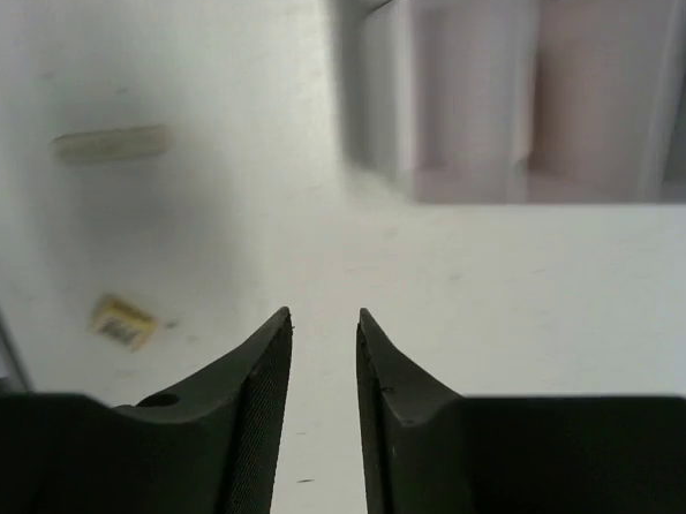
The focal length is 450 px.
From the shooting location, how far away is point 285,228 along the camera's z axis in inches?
11.15

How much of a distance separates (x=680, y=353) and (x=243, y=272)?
38.4 centimetres

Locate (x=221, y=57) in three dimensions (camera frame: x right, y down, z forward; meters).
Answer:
(-0.065, -0.107, 0.242)

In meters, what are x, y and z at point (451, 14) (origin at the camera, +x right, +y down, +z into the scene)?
(0.060, -0.134, 0.251)

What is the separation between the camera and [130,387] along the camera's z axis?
30.3cm

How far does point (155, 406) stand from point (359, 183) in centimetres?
22.5

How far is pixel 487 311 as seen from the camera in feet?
1.103

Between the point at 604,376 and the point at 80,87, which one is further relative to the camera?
the point at 604,376

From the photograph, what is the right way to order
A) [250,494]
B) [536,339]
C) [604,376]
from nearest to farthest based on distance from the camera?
[250,494] < [536,339] < [604,376]

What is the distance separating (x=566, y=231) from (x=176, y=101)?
0.270 m

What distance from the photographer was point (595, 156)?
0.748 feet

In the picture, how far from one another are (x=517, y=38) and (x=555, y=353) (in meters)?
0.255

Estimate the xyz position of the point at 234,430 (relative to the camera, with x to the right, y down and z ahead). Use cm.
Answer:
(-1.7, 2.8, 7.1)

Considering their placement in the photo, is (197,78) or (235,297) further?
(235,297)

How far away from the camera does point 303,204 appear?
280mm

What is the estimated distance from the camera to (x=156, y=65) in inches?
9.35

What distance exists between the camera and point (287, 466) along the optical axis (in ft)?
1.164

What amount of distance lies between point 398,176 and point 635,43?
13.5 centimetres

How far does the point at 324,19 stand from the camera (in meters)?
0.245

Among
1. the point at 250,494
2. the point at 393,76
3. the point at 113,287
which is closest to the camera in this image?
the point at 250,494

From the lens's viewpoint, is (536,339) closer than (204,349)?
No

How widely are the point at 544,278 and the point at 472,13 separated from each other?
0.634 feet

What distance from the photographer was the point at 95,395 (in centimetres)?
30.0
